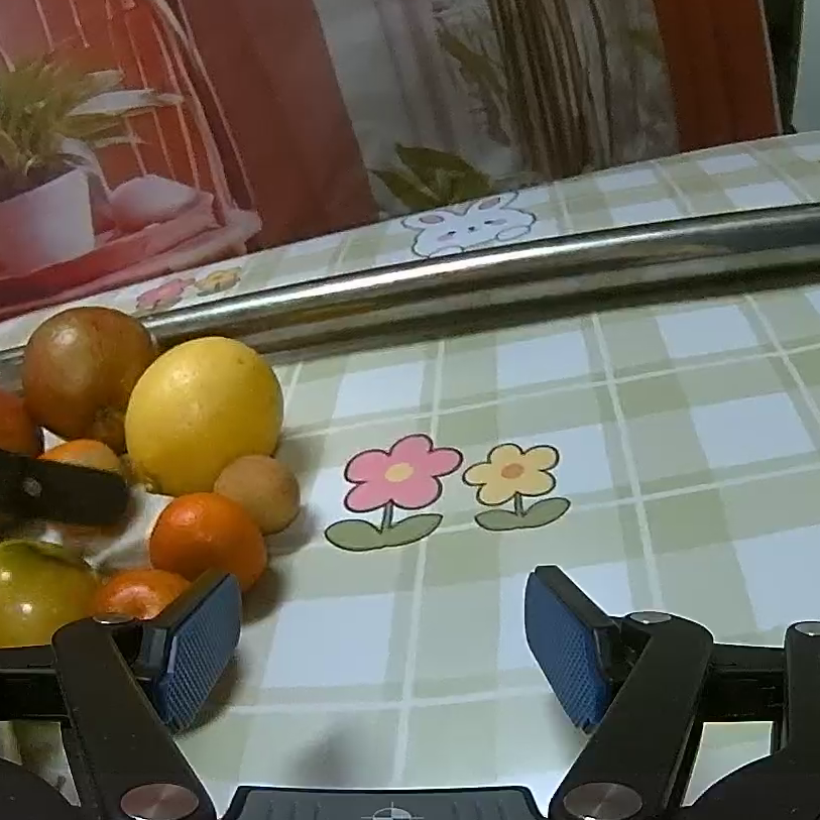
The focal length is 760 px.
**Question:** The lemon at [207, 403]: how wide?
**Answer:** ~5.8 cm.

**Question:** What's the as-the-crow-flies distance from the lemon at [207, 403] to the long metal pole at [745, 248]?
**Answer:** ~21.8 cm.

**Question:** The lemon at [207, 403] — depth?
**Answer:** ~24.9 cm.

